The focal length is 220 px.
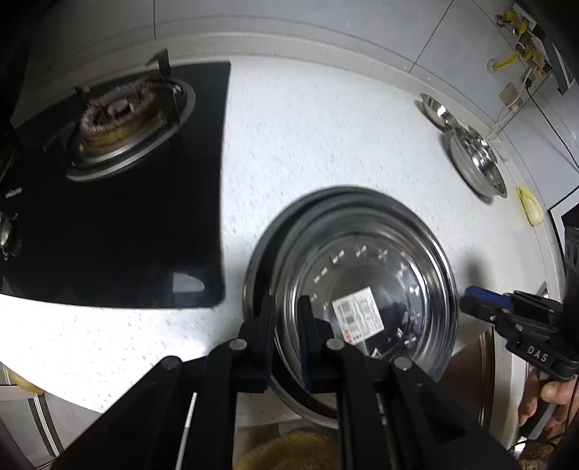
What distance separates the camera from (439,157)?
30.2cm

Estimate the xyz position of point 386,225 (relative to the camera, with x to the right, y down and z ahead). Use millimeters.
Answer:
(89, -17, 184)

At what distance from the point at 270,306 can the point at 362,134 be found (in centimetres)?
25.9

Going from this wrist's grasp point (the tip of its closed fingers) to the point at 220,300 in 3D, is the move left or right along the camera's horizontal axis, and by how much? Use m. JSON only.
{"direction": "left", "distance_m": 0.047}

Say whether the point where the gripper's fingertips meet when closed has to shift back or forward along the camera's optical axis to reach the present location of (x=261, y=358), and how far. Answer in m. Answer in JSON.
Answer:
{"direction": "back", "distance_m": 0.054}

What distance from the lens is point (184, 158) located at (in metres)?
0.185

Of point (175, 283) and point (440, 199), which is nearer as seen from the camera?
point (175, 283)

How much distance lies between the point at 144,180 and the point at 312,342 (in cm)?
19.1

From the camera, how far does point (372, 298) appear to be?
16.5 cm

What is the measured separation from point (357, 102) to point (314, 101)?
86mm

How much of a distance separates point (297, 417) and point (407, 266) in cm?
15.8

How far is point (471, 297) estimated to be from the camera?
153 mm

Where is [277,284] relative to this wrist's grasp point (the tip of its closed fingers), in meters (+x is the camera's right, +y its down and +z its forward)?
(-0.005, -0.011, 0.001)

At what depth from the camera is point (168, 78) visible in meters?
0.218

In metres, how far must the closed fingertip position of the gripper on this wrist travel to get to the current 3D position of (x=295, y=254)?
0.030

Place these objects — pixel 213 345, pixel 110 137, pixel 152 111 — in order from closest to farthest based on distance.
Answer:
pixel 213 345 → pixel 110 137 → pixel 152 111

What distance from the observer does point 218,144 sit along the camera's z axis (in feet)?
0.657

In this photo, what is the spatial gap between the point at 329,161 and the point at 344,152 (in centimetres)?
3.1

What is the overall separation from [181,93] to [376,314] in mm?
327

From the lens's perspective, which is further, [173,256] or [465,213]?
[465,213]

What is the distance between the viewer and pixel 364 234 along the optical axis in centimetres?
17.6

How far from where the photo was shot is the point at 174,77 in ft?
0.785

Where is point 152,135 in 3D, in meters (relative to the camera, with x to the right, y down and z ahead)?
(-0.140, -0.114, 0.182)

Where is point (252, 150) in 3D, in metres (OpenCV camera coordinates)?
(-0.034, -0.095, 0.211)

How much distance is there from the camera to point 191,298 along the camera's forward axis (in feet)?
0.477

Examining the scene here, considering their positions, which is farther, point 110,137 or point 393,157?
point 393,157

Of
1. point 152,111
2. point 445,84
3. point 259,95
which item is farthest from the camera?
point 445,84
